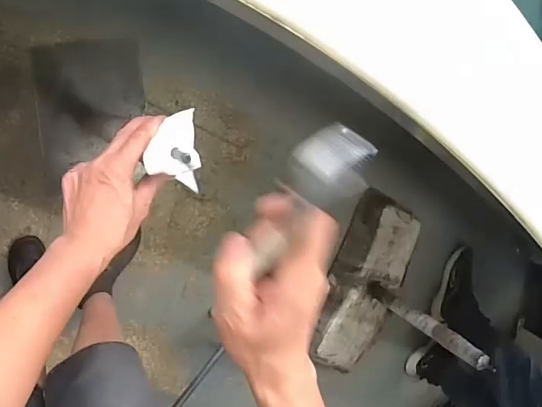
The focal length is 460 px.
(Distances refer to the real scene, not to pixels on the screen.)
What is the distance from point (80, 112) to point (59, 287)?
2.600 ft

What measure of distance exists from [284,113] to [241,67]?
0.182 metres

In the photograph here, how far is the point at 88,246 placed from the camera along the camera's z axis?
382mm

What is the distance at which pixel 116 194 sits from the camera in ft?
1.317

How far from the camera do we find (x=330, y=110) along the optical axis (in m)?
1.331

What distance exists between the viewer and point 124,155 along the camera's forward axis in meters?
0.410

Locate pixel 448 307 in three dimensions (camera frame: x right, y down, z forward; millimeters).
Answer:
(721, 369, 1692)

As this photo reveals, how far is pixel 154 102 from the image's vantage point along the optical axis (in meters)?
1.113

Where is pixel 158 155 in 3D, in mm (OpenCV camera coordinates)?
(-104, -46, 423)

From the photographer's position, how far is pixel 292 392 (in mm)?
316

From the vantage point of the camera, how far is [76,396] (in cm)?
64.2

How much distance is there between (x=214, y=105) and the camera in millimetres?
1195

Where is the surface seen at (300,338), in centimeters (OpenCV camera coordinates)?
(2.2, 8.8, 30.3)

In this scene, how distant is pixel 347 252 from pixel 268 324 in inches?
45.89

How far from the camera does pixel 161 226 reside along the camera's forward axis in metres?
1.169
